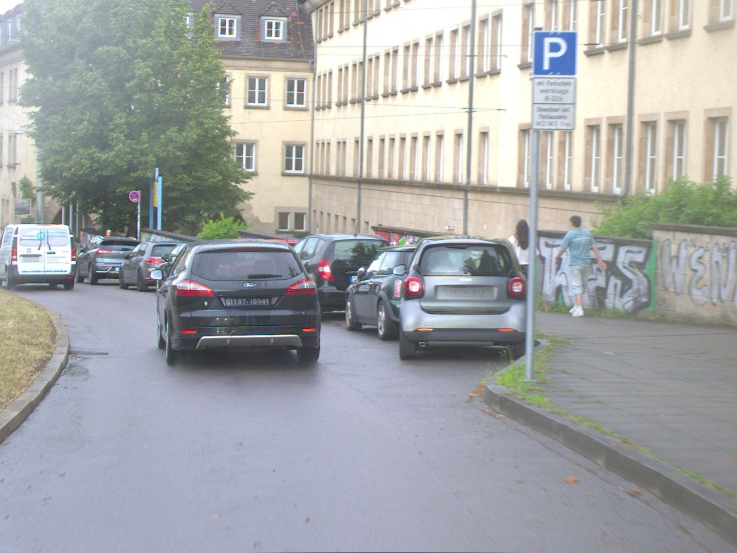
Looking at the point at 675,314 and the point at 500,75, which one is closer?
the point at 675,314

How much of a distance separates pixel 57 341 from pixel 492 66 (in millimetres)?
36221

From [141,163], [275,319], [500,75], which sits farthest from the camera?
[141,163]

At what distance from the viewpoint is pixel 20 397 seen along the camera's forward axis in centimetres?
1376

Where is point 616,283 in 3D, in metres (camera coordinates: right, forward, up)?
(4.36, 27.68, -0.12)

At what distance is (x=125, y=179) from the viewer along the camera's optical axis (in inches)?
2576

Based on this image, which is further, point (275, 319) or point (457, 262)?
point (457, 262)

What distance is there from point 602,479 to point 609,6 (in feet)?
114

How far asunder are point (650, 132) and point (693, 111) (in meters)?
2.89

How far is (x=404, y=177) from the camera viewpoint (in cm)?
6940

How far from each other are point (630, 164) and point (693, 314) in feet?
54.1

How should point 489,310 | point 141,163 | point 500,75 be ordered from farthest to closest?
point 141,163
point 500,75
point 489,310

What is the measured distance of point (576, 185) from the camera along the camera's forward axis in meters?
44.4

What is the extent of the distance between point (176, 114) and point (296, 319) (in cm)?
5174

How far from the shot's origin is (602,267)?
27365 millimetres

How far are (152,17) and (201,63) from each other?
276 centimetres

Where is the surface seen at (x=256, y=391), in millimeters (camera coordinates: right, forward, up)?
(-1087, 15301, -1109)

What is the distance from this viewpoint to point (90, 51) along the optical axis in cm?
6368

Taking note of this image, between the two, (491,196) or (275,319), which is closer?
(275,319)

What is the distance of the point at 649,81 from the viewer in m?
39.2

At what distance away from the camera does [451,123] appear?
6140cm

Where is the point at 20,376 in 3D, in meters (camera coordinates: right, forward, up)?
(-3.42, 15.52, -0.97)

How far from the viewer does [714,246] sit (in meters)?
24.7
